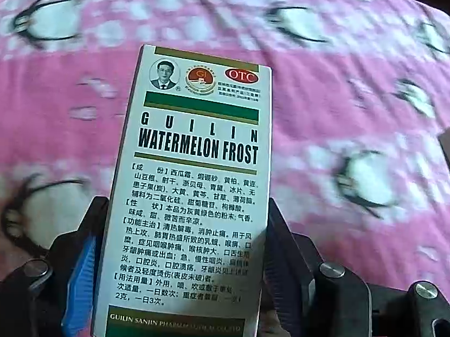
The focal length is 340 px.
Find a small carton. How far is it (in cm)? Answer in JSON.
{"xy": [180, 272], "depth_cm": 9.3}
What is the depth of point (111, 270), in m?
0.09
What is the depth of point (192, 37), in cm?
22.4
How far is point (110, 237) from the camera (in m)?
0.09
